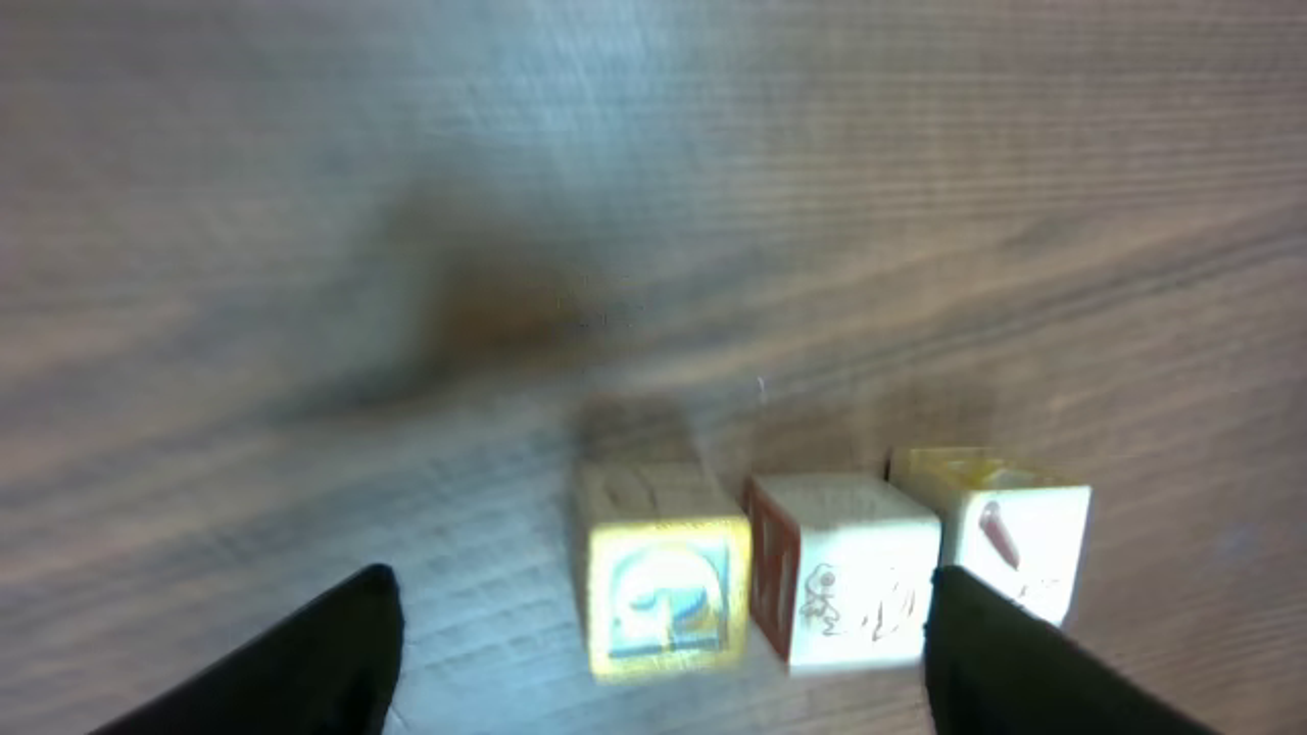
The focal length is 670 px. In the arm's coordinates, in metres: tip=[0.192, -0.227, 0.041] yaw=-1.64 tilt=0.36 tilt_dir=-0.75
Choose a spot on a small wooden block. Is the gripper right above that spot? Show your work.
Small wooden block: at (668, 542)
Where the gripper would land: (621, 540)
Offset right in the picture ≈ 0.008 m
Offset up in the picture ≈ 0.000 m
Picture right, in the arm's axes = (cos(yaw), sin(yaw)) = (cos(-1.64), sin(-1.64)) = (-0.069, -0.998)
Picture up, in the arm's axes = (-sin(yaw), cos(yaw)) = (0.998, -0.069)
Move = offset right * picture right + offset up * picture up = 0.008 * (-0.069, -0.998) + 0.000 * (0.998, -0.069) = (-0.001, -0.008) m
Goal = tip + move = (0.192, -0.227) + (-0.001, -0.008) = (0.191, -0.235) m
Distance to move = sqrt((-0.001)^2 + (-0.008)^2) = 0.008 m
Lined up (within 0.02 m)? 0.008 < 0.02, so yes
